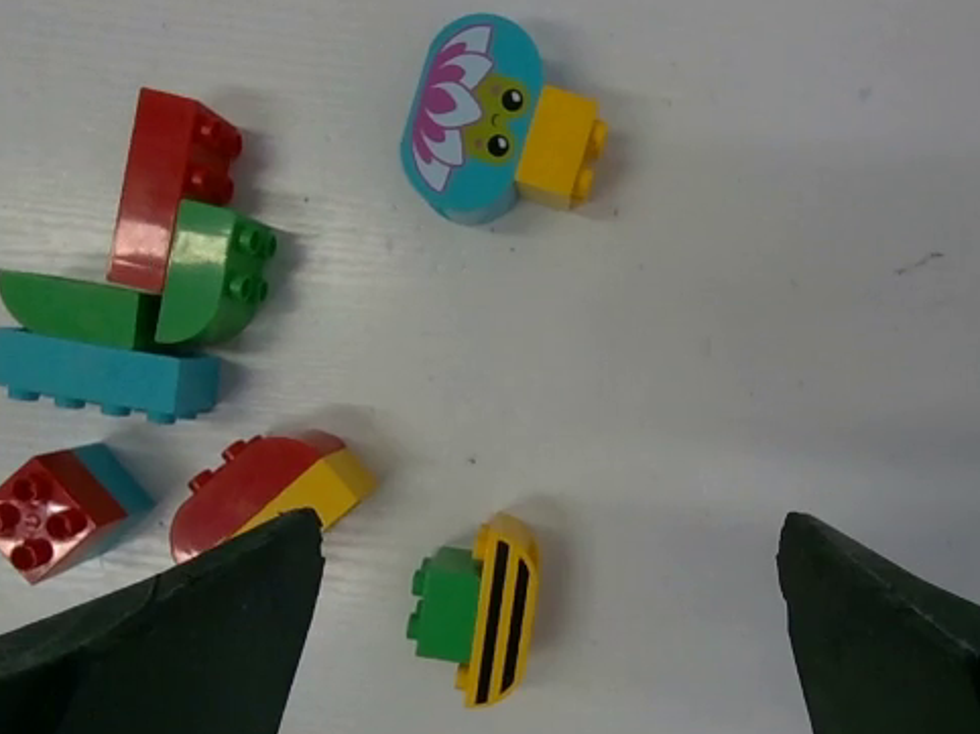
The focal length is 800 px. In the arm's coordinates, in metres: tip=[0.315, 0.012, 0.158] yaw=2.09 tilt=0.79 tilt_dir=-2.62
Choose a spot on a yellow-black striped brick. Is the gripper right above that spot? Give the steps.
Yellow-black striped brick: pixel (499, 610)
Going straight down, the gripper lands at: (566, 445)
Gap right in the image ≈ -0.022 m
Gap up in the image ≈ -0.052 m
Image right, in the arm's axes = (cos(yaw), sin(yaw)) = (cos(2.09), sin(2.09)) = (-0.496, 0.868)
Image up, in the arm's axes = (-sin(yaw), cos(yaw)) = (-0.868, -0.496)
Move = gap right * image right + gap up * image up = -0.022 * (-0.496, 0.868) + (-0.052) * (-0.868, -0.496) = (0.056, 0.007) m
Goal = tip + move = (0.315, 0.012) + (0.056, 0.007) = (0.371, 0.019) m
Length of the move = sqrt(0.056^2 + 0.007^2) = 0.056 m
Lined up (within 0.02 m)? 0.056 >= 0.02, so no
